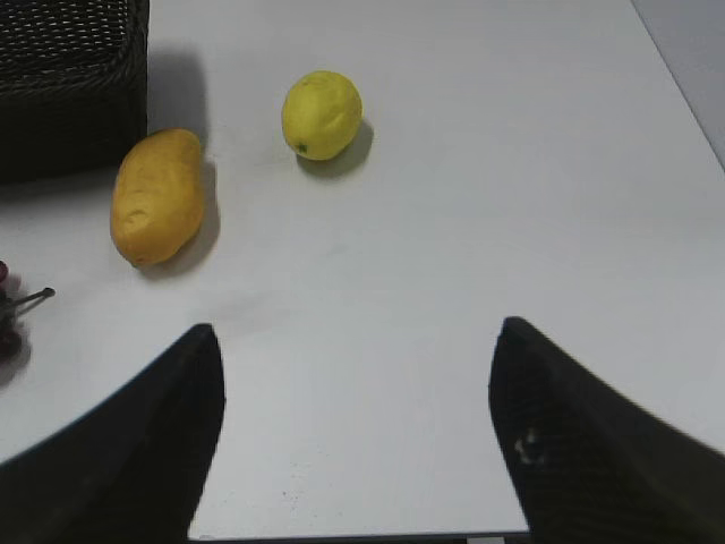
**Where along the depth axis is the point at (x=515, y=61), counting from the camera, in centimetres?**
53.1 centimetres

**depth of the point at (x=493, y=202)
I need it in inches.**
17.1 inches

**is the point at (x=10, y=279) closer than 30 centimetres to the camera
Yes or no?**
No

